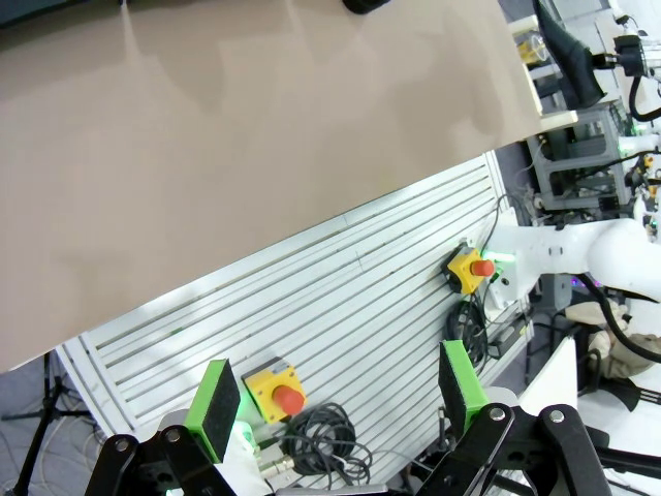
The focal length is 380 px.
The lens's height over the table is 42.7 cm.
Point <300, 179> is 0.0 cm above the table.
